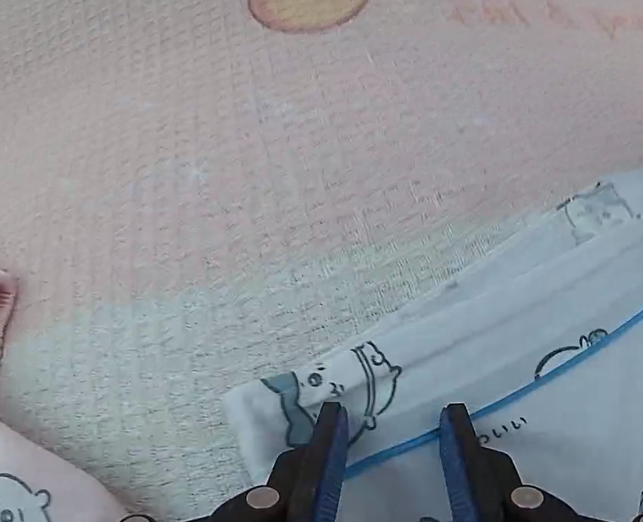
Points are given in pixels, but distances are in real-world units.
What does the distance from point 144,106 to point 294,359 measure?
144 mm

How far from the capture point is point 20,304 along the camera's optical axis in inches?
6.39

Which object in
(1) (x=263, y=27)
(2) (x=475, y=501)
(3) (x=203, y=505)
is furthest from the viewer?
(1) (x=263, y=27)

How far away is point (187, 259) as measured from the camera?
6.64 inches

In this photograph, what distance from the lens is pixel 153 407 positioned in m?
0.140

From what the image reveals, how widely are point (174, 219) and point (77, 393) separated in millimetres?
82

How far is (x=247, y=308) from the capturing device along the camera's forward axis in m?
0.156

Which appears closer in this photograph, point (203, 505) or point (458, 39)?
point (203, 505)

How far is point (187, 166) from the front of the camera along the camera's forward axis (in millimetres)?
184

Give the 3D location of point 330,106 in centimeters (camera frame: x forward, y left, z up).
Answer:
(19.3, -0.2, 7.3)

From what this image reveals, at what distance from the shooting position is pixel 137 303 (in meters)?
0.161

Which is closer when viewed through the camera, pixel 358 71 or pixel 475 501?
pixel 475 501

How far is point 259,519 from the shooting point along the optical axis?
63 millimetres

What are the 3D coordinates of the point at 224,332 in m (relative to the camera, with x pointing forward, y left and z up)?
(0.152, 0.036, -0.025)

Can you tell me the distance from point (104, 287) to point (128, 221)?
0.031 meters

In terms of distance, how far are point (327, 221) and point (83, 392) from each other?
119mm

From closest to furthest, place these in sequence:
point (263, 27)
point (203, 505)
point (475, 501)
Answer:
point (475, 501)
point (203, 505)
point (263, 27)

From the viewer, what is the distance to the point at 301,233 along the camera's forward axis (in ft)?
0.552

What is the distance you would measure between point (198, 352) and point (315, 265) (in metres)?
0.054

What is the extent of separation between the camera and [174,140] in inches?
7.41

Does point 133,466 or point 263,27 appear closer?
point 133,466

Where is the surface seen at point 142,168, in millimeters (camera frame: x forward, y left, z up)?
(185, 84, 44)

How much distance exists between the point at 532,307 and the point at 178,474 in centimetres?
13.6
